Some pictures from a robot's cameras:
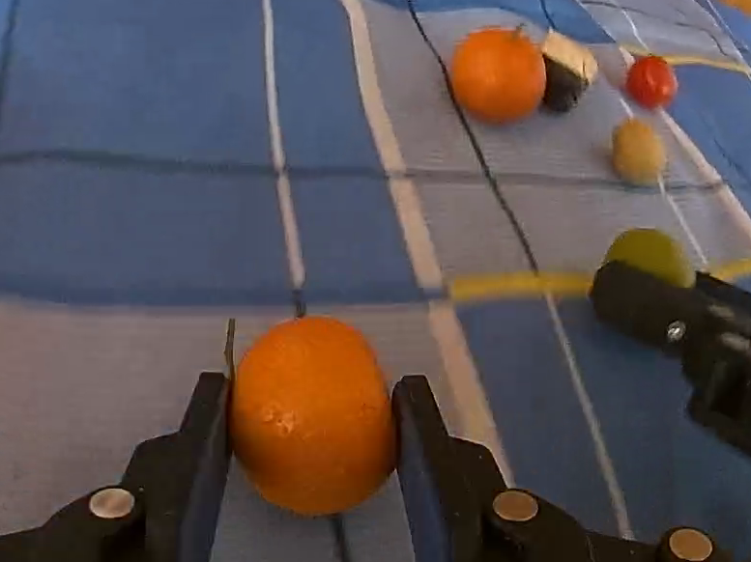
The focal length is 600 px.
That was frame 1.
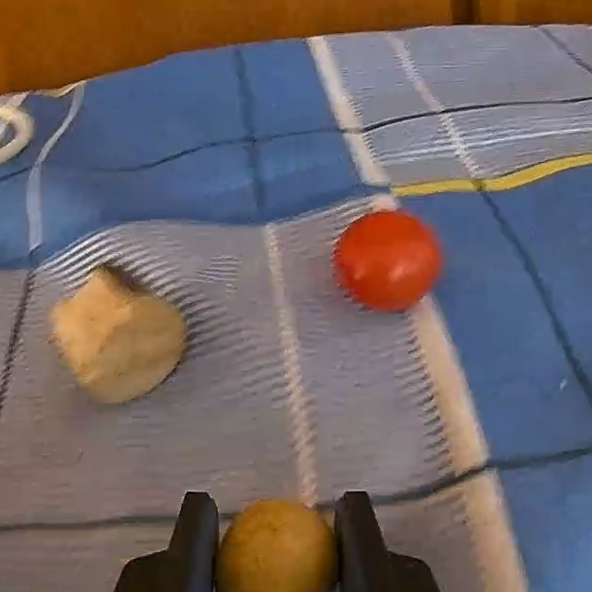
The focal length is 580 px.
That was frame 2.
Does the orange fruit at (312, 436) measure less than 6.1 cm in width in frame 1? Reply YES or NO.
YES.
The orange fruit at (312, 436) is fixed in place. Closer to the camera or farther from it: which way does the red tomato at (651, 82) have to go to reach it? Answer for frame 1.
Closer.
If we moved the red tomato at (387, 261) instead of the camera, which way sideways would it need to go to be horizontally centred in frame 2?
Left.
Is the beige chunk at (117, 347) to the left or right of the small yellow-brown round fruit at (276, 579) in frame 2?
Left.
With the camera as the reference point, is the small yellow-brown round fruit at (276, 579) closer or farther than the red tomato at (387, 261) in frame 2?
Closer.
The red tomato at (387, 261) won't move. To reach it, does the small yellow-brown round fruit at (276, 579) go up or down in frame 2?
Up.
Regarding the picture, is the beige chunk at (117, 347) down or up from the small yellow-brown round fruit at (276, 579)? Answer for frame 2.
Up.
